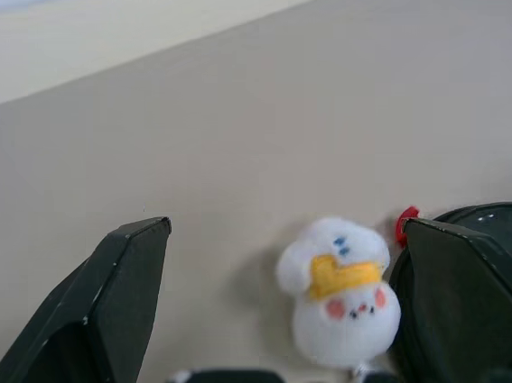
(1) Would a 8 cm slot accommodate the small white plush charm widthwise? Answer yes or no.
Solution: yes
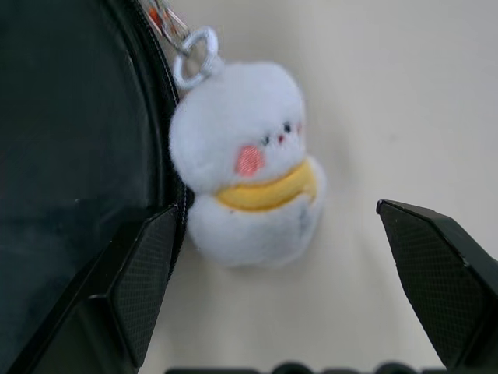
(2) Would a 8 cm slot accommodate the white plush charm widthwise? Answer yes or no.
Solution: yes
